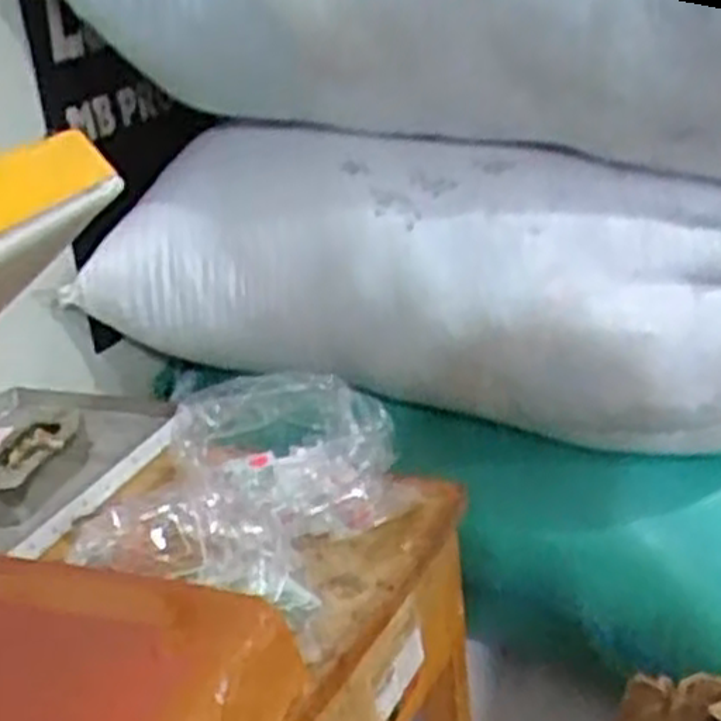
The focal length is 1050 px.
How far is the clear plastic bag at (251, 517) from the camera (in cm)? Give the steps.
Opposite edges: (70, 547), (321, 652)
Actual span ≈ 23.6 cm
Span in pixels = √((321 − 70)² + (652 − 547)²) = 272 px
Depth = focal length × actual span / span in pixels = 1050 × 23.6 / 272 = 91.1 cm
